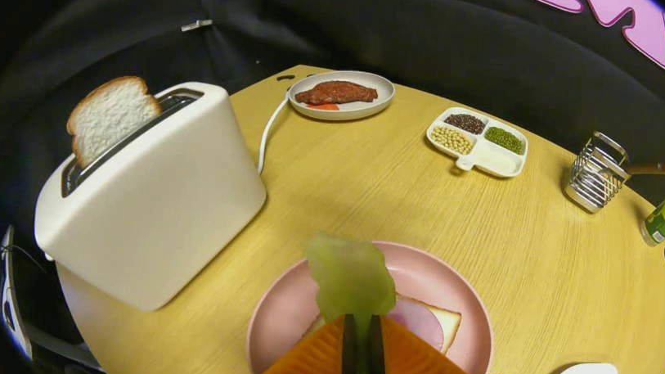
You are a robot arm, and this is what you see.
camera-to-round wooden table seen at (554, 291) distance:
196mm
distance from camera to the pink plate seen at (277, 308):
206mm
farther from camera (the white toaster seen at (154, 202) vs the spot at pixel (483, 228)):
the spot at pixel (483, 228)
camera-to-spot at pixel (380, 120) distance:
453mm
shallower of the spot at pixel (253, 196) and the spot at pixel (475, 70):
the spot at pixel (253, 196)
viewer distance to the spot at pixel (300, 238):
285mm
